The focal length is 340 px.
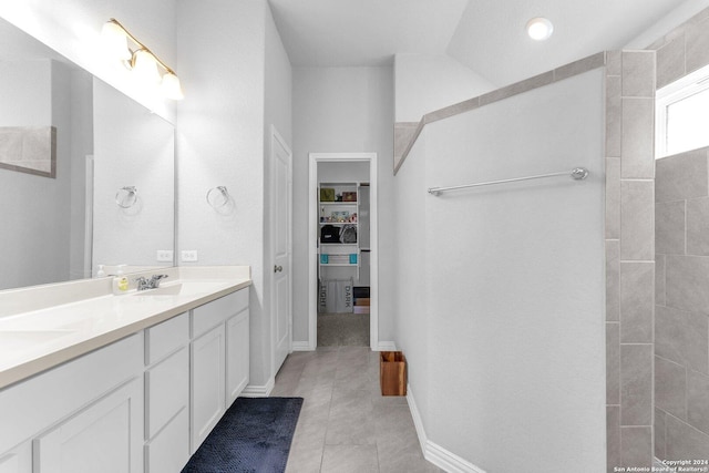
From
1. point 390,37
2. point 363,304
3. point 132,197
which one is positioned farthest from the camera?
point 363,304

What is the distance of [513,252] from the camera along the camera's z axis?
1.43 meters

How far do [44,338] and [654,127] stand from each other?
86.9 inches

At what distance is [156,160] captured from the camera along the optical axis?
2318 millimetres

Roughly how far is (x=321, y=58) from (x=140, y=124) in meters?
1.99

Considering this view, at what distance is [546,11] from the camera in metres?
2.32

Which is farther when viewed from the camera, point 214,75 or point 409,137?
point 409,137

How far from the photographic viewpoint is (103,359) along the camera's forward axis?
3.50ft

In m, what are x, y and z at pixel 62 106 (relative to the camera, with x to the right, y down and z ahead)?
(-1.35, -0.60, 1.57)

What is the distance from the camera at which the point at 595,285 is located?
119 centimetres

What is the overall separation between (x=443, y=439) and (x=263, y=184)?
1955 mm

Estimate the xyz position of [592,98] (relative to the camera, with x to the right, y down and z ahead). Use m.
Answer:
(0.83, -0.48, 1.18)

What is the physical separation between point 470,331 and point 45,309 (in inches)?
75.3

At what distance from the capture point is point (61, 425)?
90cm

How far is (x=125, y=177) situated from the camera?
2.05m

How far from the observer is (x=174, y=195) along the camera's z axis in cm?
247

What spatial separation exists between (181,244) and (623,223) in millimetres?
2574

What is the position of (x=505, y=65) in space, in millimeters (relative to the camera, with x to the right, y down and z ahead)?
(1361, -1535, 3049)

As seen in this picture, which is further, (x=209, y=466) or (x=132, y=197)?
(x=132, y=197)

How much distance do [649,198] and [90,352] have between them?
1859 mm

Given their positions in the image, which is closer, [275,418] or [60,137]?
[60,137]

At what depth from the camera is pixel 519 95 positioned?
1.39 meters

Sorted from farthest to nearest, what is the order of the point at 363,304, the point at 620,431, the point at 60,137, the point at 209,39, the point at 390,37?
the point at 363,304, the point at 390,37, the point at 209,39, the point at 60,137, the point at 620,431
